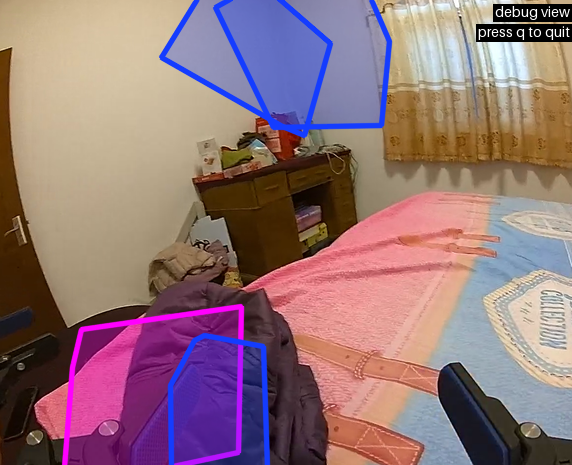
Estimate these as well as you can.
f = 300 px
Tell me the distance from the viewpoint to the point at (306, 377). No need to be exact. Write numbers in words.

Twenty-nine centimetres.

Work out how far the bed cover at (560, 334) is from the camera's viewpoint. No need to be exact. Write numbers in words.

Twenty-five centimetres.

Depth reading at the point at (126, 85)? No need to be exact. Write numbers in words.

One hundred thirty centimetres.

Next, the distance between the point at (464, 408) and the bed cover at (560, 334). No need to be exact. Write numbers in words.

Thirty-five centimetres.

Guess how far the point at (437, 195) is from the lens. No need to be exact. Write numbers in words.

One hundred three centimetres.

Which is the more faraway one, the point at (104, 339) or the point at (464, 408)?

The point at (104, 339).

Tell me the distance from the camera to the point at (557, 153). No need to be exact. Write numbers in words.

One hundred fifteen centimetres.

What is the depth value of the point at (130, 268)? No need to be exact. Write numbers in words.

One hundred thirty-nine centimetres.

